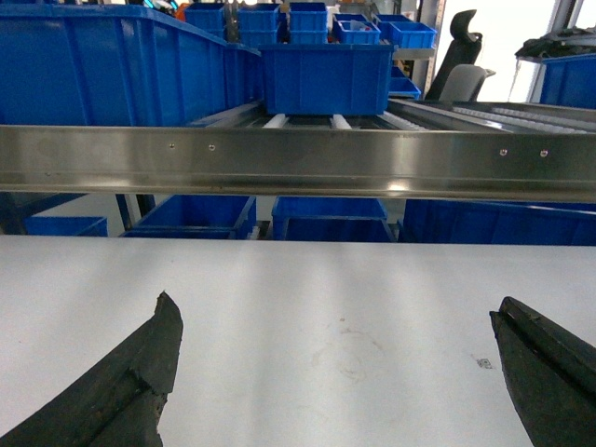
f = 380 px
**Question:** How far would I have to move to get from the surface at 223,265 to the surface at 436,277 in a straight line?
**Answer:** 31.5 centimetres

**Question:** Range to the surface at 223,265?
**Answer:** 56.6 centimetres

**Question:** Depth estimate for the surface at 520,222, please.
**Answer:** 87.8 centimetres

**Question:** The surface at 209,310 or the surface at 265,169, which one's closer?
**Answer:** the surface at 209,310

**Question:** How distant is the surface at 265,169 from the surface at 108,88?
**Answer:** 25.1 centimetres

